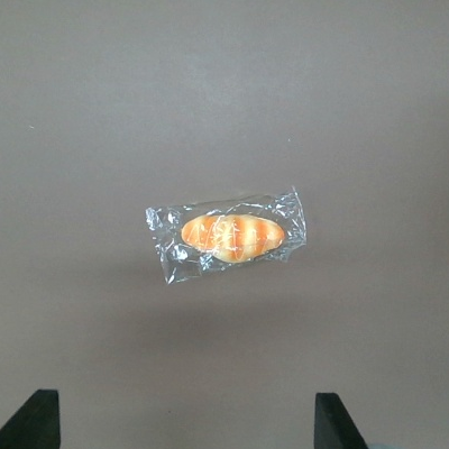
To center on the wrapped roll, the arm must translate right.
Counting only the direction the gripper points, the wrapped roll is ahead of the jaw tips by 37.6 centimeters.
